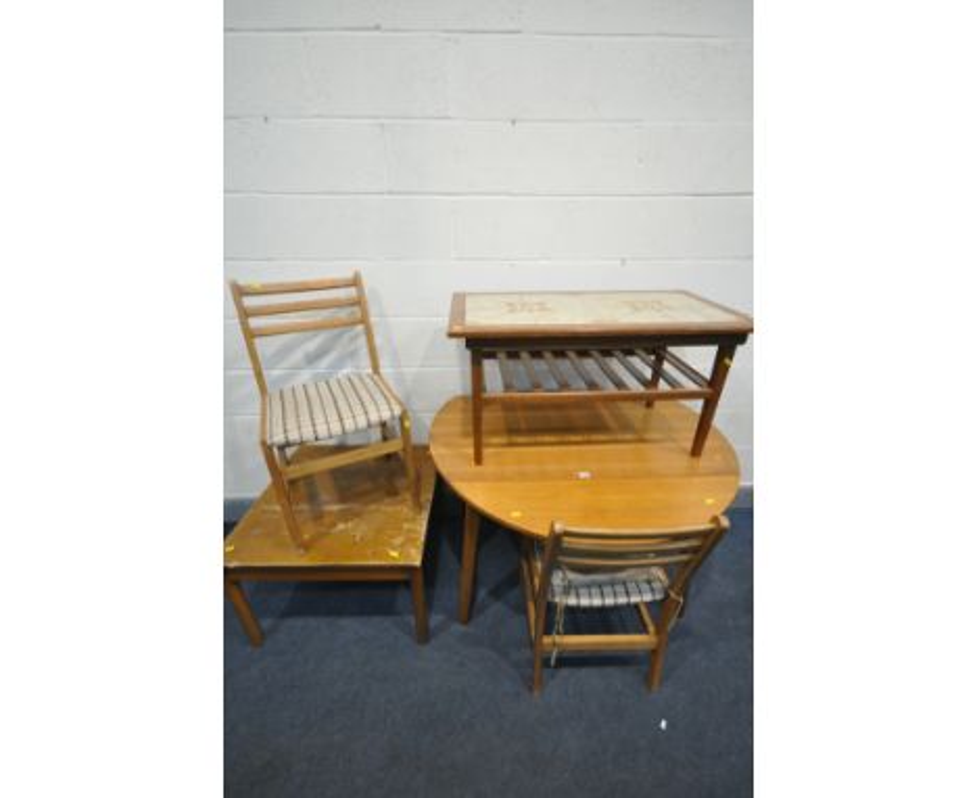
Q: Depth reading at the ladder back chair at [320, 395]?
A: Approx. 5.3 feet
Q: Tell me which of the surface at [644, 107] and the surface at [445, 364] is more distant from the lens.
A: The surface at [445, 364]
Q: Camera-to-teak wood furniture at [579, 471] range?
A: Approx. 4.7 feet
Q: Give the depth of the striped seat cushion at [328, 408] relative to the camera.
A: Approx. 5.0 feet
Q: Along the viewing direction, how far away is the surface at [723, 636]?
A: Approx. 5.4 feet
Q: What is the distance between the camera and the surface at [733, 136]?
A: Approx. 5.4 feet
